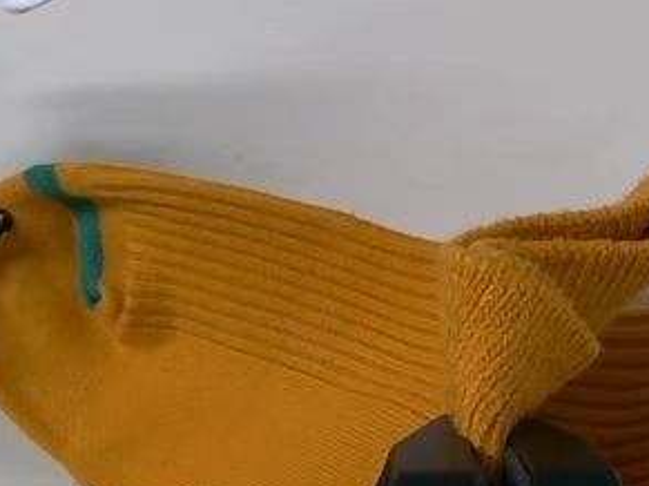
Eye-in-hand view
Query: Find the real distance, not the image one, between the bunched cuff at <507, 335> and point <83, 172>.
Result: 152 millimetres
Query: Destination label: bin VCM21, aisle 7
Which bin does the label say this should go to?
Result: VCM21
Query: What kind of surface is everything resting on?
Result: A plain, pale grey-white surface
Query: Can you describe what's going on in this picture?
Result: A mustard-yellow ribbed sock with a teal stripe lies across a plain pale surface. Part of the knit fabric is folded and bunched up on the right, just above dark gripper fingers at the bottom edge. A small dark object also shows at the left edge.
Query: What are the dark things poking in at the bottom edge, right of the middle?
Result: The gripper's fingers
